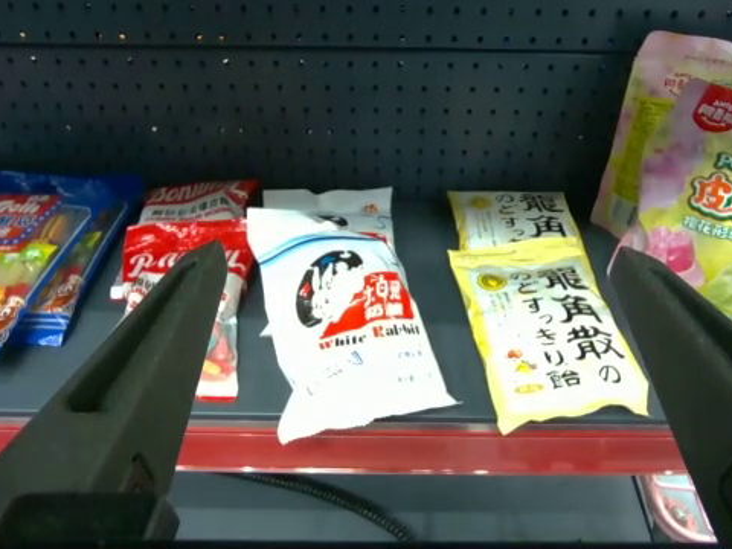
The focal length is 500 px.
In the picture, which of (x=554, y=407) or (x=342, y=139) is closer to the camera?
(x=554, y=407)

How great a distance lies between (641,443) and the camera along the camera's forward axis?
32.8 centimetres

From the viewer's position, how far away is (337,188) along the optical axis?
50.7 centimetres

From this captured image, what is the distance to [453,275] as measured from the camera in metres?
0.43

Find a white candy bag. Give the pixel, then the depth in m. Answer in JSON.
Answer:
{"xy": [348, 305], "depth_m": 0.356}

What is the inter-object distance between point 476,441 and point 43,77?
1.544 feet

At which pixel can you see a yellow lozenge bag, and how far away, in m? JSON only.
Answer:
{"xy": [546, 330], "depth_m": 0.363}

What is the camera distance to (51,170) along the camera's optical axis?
1.692ft

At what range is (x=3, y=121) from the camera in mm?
482

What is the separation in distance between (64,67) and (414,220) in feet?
1.09

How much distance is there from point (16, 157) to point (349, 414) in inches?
17.17

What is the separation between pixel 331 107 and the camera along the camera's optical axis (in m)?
0.45

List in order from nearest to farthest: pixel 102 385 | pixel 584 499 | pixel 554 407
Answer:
pixel 102 385 → pixel 554 407 → pixel 584 499

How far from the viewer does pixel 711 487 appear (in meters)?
0.09

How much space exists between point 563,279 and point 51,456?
0.38 m

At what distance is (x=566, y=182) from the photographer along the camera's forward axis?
486 mm

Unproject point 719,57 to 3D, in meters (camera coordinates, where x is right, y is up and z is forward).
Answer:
(0.259, 0.160, 0.361)

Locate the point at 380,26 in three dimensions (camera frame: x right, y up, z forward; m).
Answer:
(0.011, 0.196, 0.401)

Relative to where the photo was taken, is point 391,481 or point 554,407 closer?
point 554,407
